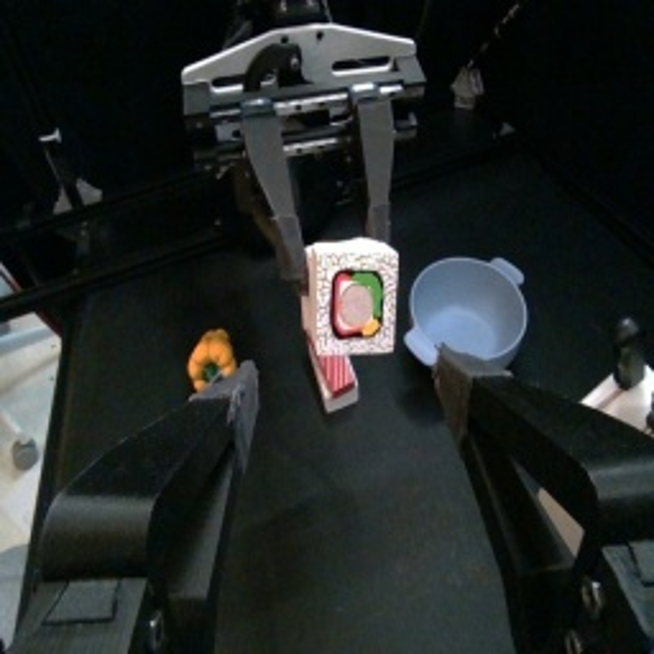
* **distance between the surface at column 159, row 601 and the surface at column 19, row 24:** 74.1 cm.
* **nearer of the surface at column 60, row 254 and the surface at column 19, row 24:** The surface at column 19, row 24.
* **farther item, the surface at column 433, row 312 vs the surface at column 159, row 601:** The surface at column 433, row 312.
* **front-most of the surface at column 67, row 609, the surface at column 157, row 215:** The surface at column 67, row 609.
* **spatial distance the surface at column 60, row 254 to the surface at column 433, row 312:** 66.1 cm.
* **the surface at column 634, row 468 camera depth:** 7.3 cm.
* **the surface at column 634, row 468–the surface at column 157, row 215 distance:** 72.1 cm.
